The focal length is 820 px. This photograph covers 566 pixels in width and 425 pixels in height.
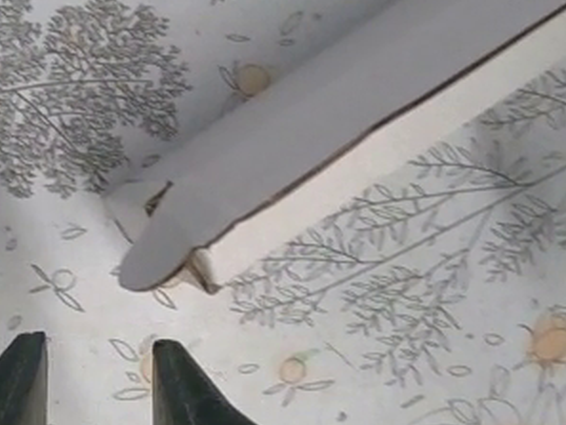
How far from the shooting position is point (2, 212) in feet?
0.80

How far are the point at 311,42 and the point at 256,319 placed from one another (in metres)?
0.09

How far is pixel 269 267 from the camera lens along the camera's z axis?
0.879 feet

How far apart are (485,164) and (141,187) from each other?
0.374 ft

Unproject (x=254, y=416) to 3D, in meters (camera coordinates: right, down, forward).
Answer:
(-0.010, 0.067, 0.268)

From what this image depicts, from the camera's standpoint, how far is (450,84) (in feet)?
0.58

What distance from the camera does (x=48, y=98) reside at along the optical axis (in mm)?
246

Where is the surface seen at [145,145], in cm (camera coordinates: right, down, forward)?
(-4.4, -2.1, 25.5)

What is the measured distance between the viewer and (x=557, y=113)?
29.5 centimetres

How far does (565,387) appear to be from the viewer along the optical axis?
0.982 feet

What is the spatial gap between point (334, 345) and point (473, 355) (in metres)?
0.05

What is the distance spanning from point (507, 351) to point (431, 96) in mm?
145

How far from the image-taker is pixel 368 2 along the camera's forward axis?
0.903ft

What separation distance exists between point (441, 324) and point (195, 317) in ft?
0.27

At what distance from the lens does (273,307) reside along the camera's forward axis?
26.9 cm

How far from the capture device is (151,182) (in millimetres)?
255

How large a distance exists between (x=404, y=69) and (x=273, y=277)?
4.19 inches

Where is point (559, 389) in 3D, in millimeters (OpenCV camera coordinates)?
(91, 61, 299)
